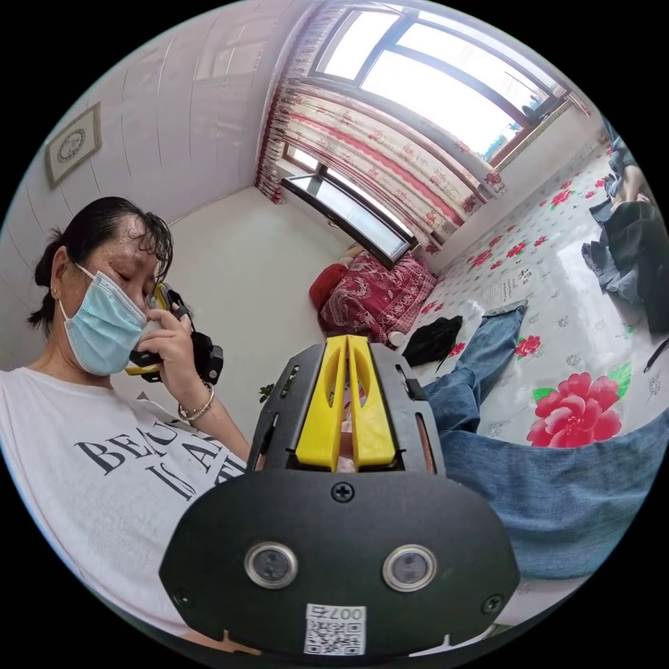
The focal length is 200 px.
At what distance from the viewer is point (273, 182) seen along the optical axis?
1981 mm

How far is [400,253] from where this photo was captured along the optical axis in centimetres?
179.1

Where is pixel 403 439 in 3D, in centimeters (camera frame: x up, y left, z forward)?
(-3.4, -2.4, 6.2)

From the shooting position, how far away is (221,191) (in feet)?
6.14

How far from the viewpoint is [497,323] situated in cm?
57.6

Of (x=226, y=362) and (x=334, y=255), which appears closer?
(x=226, y=362)

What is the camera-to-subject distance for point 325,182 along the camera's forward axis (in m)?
1.95

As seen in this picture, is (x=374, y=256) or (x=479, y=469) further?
(x=374, y=256)

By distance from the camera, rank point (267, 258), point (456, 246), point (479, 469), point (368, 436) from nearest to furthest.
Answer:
1. point (368, 436)
2. point (479, 469)
3. point (456, 246)
4. point (267, 258)

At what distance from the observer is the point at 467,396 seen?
0.39m

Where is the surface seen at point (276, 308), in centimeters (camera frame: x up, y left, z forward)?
(32.2, 55.9, 179.7)

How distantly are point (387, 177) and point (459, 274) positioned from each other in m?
1.10

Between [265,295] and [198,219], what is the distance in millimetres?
1466

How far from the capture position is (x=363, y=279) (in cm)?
156.2

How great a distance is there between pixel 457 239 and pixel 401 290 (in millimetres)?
747

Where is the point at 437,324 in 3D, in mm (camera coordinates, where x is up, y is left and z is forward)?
(89, -508, 897)

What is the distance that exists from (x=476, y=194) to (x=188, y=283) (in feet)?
8.75

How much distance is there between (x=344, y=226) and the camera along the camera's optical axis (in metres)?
1.67

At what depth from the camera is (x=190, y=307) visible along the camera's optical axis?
1507 millimetres

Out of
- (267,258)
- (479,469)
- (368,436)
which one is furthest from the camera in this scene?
(267,258)

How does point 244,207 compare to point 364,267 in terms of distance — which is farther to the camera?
point 244,207

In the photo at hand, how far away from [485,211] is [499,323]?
4.270 ft

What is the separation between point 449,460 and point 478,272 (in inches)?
47.85
